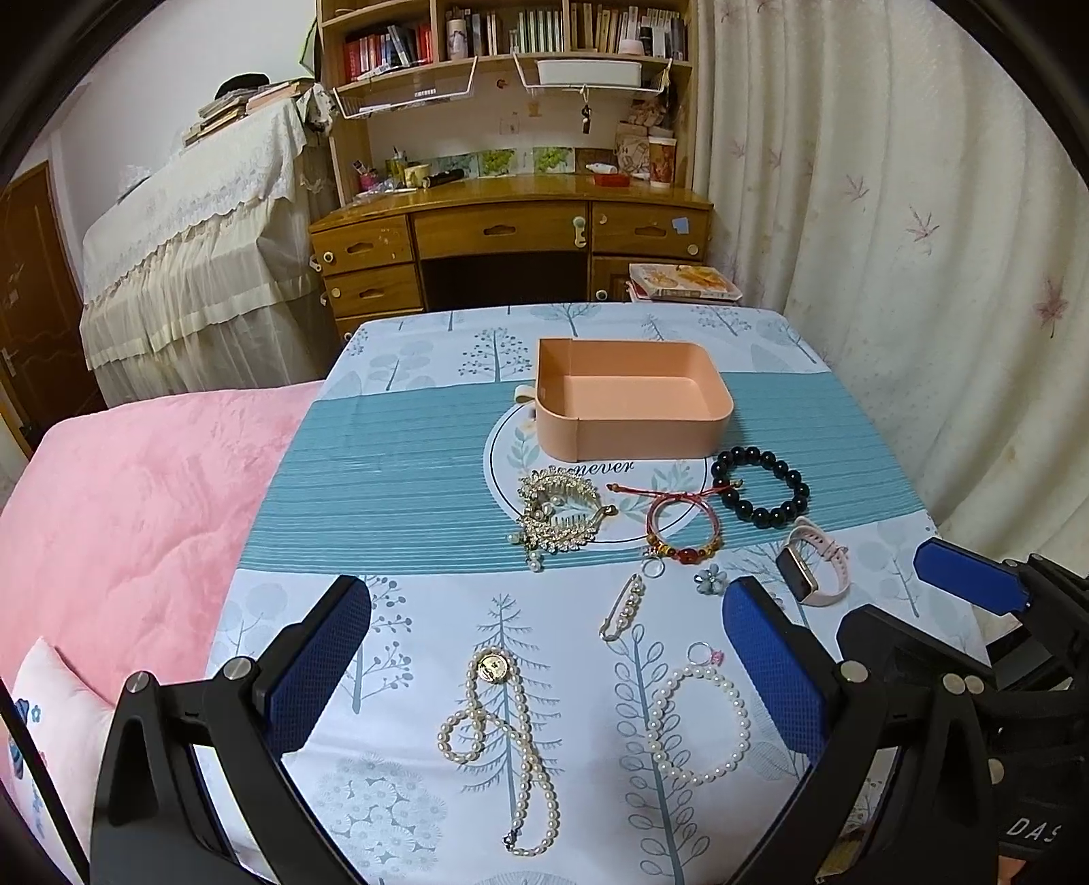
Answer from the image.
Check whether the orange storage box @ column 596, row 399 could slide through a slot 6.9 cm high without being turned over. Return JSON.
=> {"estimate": true}
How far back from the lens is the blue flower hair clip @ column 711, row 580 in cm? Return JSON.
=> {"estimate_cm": 28}
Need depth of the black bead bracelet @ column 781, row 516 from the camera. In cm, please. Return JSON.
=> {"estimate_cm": 30}
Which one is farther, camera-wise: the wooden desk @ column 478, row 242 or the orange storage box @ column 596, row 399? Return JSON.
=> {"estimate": "wooden desk"}
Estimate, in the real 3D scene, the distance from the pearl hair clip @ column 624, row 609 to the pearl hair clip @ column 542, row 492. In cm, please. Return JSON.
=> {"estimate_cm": 12}
